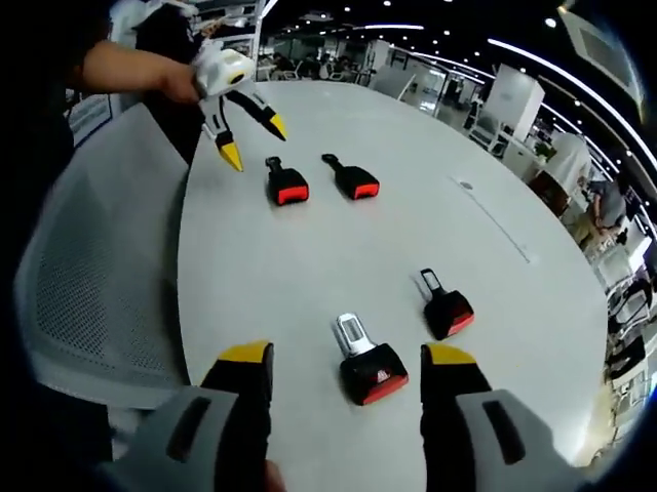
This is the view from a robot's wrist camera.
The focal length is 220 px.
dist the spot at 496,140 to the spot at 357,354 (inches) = 127
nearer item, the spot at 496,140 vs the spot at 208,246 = spot at 208,246
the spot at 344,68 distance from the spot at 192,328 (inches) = 253
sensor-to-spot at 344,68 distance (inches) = 168
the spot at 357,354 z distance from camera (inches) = 7
